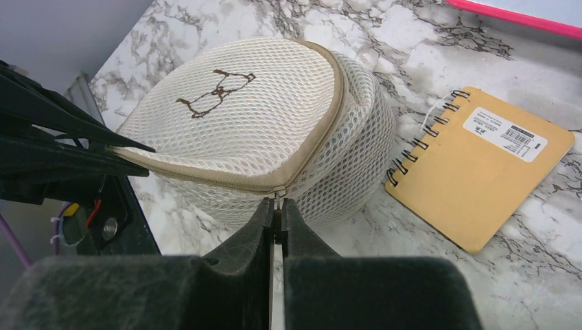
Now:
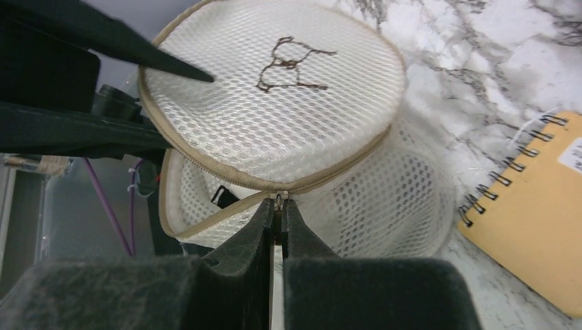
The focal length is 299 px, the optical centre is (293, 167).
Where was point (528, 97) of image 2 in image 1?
[427, 88]
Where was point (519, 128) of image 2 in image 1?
[426, 114]
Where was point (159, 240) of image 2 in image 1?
hidden
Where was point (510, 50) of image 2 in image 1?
[407, 53]
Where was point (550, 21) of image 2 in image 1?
[432, 29]
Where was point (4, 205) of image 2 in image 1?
out of view
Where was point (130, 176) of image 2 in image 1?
[52, 226]
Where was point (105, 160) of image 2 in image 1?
[19, 215]
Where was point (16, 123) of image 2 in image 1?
out of view
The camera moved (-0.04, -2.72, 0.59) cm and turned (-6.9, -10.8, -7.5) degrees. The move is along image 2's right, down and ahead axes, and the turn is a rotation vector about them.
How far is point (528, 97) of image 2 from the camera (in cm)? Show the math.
Match in image 1: (427, 88)
Lens distortion: small
Without the rotation = (427, 88) rotated by (6.9, 10.8, 7.5) degrees = (523, 61)
Shift in y = 61 − 97 = -36 px
Pixels from centre = 61 − 167 = -106 px
Depth = (focal length × move down − pixels from centre × move ahead) / shift = (299 × (-2.72) − (-106) × 0.59) / (-36) = (-813.28 − (-62.54)) / (-36) = -750.74 / (-36) = 20.9 cm
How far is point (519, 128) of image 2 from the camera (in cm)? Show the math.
Match in image 1: (426, 114)
Lens distortion: small
Without the rotation = (426, 114) rotated by (6.9, 10.8, 7.5) degrees = (515, 92)
Shift in y = 92 − 128 = -36 px
Pixels from centre = 92 − 167 = -75 px
Depth = (focal length × move down − pixels from centre × move ahead) / shift = (299 × (-2.72) − (-75) × 0.59) / (-36) = (-813.28 − (-44.25)) / (-36) = -769.03 / (-36) = 21.4 cm
